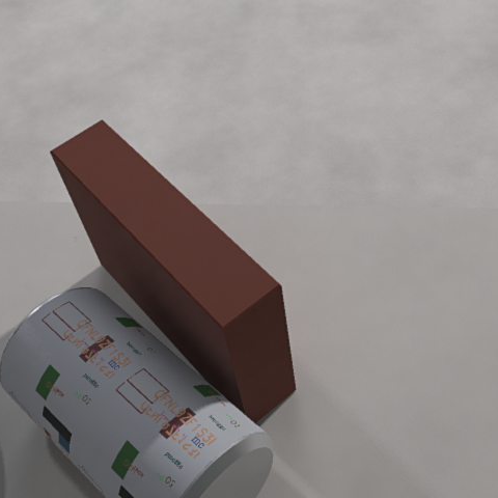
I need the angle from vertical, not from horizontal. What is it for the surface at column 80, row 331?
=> about 80°
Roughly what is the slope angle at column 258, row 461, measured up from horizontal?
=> about 90°
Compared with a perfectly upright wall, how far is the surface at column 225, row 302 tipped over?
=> about 90°
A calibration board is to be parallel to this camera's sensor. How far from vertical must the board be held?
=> about 53°
